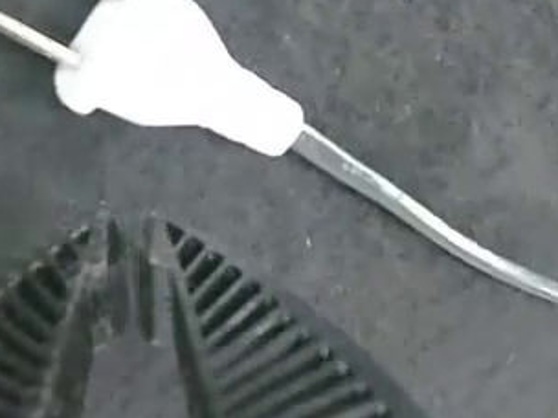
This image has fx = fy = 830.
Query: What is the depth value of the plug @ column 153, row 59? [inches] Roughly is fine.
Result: 5 inches
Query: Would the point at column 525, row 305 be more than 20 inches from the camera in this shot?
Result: no
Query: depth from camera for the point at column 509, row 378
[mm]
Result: 219 millimetres
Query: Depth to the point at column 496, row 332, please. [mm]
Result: 206 millimetres
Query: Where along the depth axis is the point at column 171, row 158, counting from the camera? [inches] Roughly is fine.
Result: 6 inches
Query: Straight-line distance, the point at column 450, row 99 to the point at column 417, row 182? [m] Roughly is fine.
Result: 0.02 metres
